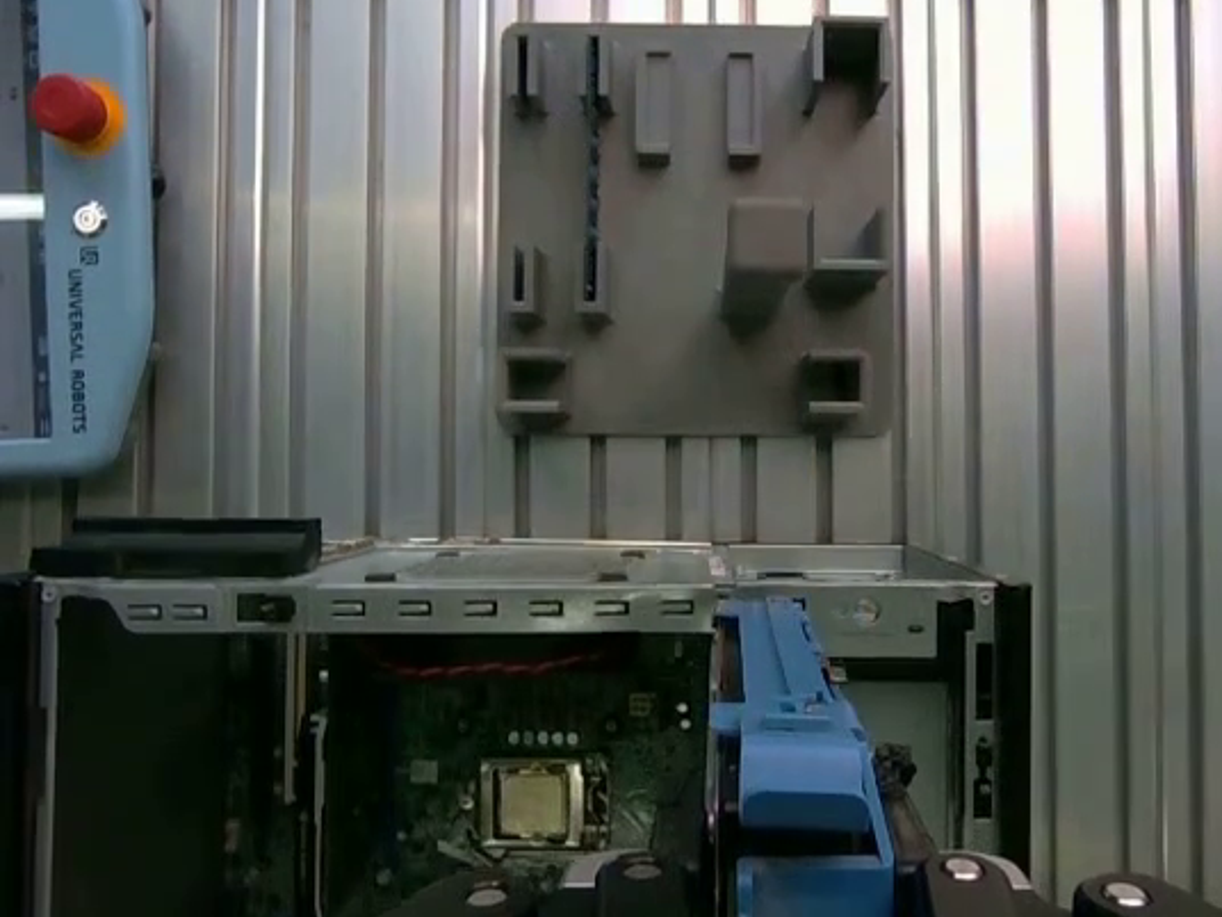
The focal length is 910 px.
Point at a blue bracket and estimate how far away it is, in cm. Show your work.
Location: (812, 906)
Edge pixels: (737, 798), (873, 784)
Size in pixels = √((873 − 737)² + (798 − 784)²) = 137 px
Actual size ≈ 2.0 cm
Distance from the camera = focal length × actual size ÷ size in pixels = 910 × 2.0 ÷ 137 = 13.3 cm
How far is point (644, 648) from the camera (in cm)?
45.7
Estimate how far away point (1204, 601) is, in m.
0.480
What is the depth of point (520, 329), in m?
0.465
